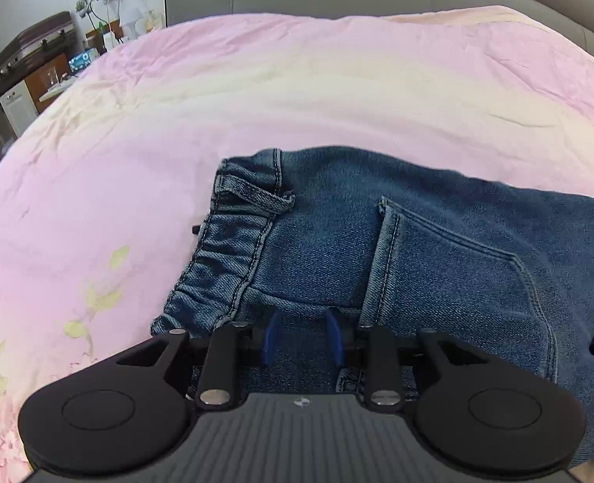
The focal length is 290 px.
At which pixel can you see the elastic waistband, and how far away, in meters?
[222,249], 0.161 meters

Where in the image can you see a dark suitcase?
[35, 38]

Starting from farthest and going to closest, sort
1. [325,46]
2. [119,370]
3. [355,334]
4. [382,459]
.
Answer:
[325,46], [355,334], [119,370], [382,459]

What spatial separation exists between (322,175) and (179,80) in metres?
0.407

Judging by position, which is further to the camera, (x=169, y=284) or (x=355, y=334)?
(x=169, y=284)

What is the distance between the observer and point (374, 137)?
28.3cm

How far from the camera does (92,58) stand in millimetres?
1114

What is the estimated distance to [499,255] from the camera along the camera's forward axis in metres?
0.156

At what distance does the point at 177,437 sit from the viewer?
0.046 meters

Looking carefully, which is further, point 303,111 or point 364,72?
point 364,72

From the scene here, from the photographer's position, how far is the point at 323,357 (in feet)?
0.441

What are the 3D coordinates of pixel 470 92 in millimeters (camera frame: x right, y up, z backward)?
(275, 239, -360)

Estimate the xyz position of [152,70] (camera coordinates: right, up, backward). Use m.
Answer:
(-0.312, 0.361, -0.485)

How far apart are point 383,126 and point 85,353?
0.348m

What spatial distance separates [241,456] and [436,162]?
28.7 cm

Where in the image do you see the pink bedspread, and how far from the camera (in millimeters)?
(260, 100), 343 millimeters

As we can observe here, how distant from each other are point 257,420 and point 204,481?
0.019m

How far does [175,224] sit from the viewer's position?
0.219m

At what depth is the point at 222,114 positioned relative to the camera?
328 millimetres

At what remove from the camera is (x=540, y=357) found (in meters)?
0.114
